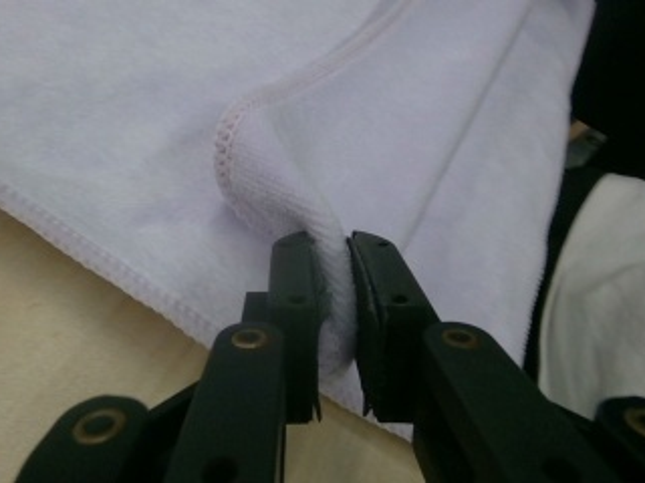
* **the spot at column 446, row 147 range from camera:** 192 millimetres
* **depth of the spot at column 248, row 214:** 123 millimetres
* **dist the spot at column 248, row 214 to the spot at column 3, row 455:** 92 millimetres
* **depth reading for the spot at column 500, row 302:** 169 millimetres
* **distance from the spot at column 35, row 39 to the spot at column 446, row 147:** 166 millimetres
* **the spot at column 3, row 455 distance to camera:** 109 millimetres
* **the spot at column 388, row 345 distance to camera:** 76 millimetres
